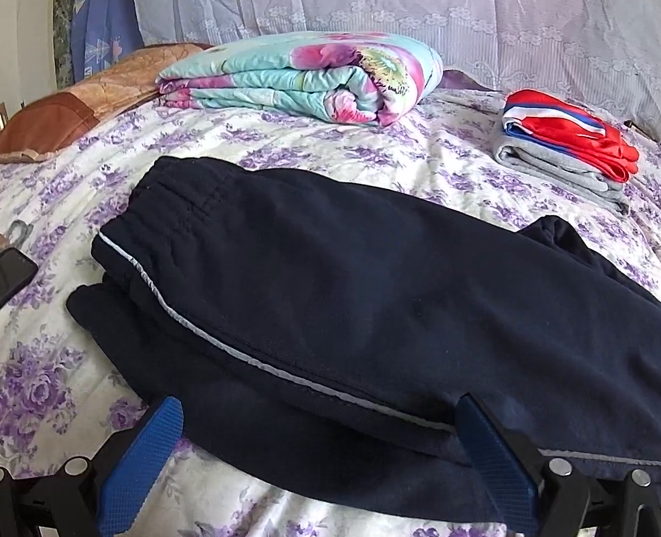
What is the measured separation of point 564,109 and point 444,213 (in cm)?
42.6

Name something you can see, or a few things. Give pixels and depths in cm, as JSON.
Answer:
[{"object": "navy pants", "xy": [375, 317], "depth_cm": 15.8}]

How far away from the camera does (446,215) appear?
21.4 centimetres

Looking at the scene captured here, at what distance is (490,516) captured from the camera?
9.5 centimetres

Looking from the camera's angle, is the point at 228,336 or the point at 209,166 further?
the point at 209,166

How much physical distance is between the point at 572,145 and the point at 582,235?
7.08 inches

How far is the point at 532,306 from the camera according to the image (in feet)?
0.560

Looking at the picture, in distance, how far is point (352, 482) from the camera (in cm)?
10.0

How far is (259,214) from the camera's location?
178 millimetres

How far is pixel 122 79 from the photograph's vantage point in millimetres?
495

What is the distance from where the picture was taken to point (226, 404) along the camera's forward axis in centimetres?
11.7

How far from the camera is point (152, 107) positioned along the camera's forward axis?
48.6 centimetres

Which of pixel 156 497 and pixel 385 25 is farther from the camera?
pixel 385 25

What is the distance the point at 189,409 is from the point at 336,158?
26.4cm

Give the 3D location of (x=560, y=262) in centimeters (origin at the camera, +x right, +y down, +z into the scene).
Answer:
(15.5, -0.8, 18.8)

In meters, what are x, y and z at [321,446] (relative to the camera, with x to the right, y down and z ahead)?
(-0.003, 0.064, 0.109)

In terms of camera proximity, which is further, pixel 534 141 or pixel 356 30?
pixel 356 30

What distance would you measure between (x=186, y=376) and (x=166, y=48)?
0.866 metres
